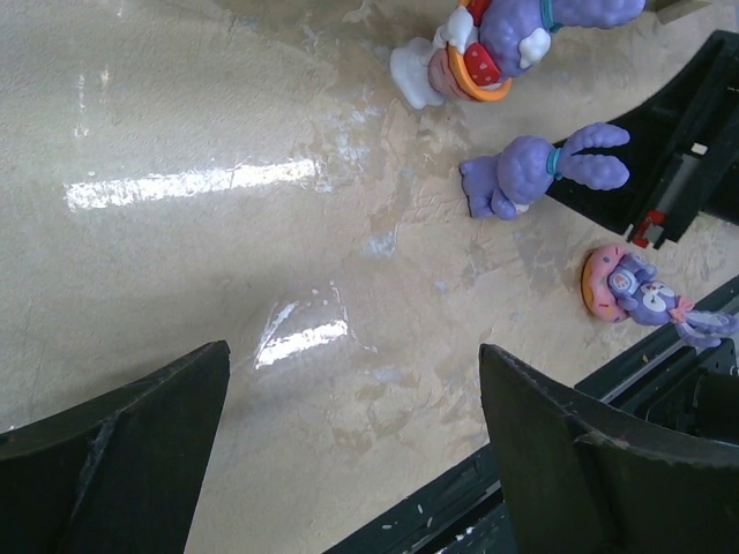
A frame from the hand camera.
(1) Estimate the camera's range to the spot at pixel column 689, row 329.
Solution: The spot at pixel column 689, row 329 appears at a camera distance of 31.6 cm.
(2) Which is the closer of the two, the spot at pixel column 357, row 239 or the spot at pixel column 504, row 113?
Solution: Comparing how far the spot at pixel column 357, row 239 and the spot at pixel column 504, row 113 are from the camera, the nearer is the spot at pixel column 357, row 239.
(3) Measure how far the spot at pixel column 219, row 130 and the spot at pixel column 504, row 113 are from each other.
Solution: The actual distance between the spot at pixel column 219, row 130 and the spot at pixel column 504, row 113 is close to 18.7 cm.
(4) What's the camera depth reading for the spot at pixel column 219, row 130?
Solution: The spot at pixel column 219, row 130 sits 19.3 cm from the camera.
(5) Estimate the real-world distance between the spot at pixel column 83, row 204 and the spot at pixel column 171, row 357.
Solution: A string stretched from the spot at pixel column 83, row 204 to the spot at pixel column 171, row 357 would measure 6.7 cm.
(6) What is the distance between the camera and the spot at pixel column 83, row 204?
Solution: The spot at pixel column 83, row 204 lies at roughly 16.5 cm from the camera.
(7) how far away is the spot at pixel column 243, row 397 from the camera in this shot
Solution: The depth of the spot at pixel column 243, row 397 is 19.9 cm.
